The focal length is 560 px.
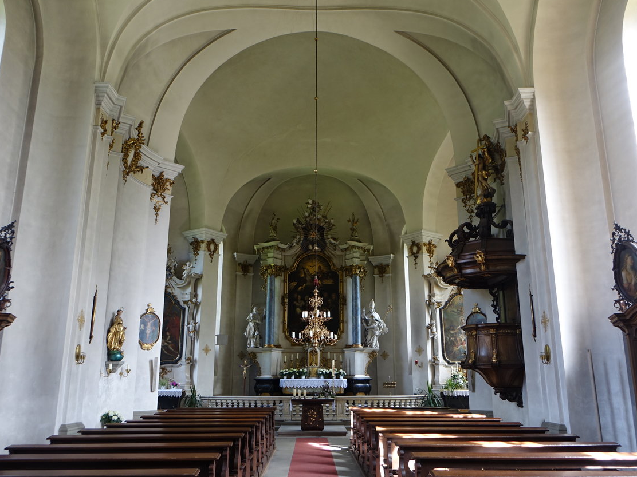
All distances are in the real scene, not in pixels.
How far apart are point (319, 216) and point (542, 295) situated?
39.0 ft

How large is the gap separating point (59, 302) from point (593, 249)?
309 inches

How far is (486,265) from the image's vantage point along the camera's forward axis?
9.38 meters

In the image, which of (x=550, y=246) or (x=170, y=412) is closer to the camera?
(x=550, y=246)

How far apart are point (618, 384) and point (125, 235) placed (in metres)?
8.71

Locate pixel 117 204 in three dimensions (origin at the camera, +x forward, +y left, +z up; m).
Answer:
(10.67, 3.84, 0.65)

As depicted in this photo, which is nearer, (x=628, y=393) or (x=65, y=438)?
(x=65, y=438)

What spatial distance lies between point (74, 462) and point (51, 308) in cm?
429

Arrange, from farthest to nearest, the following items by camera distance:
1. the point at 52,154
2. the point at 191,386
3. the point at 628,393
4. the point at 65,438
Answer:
the point at 191,386 > the point at 52,154 > the point at 628,393 > the point at 65,438

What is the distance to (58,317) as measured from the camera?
8016mm

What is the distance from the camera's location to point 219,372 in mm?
18205

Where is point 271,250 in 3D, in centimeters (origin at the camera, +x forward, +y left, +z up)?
(1956, 166, -41)

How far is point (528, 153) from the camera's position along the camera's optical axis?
8999mm

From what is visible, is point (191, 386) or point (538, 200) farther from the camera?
point (191, 386)

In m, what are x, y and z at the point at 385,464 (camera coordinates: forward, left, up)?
(6.32, -0.76, -2.58)

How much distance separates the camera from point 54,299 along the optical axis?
8.08 m

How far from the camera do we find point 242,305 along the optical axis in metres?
19.8

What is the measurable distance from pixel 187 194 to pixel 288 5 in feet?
24.4

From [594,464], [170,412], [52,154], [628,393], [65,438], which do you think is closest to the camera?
[594,464]

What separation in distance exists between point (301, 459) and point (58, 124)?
6702 millimetres

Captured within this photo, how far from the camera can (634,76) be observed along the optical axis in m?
8.29

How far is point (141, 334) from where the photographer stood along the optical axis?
11.2 metres

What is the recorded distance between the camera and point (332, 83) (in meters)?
15.7
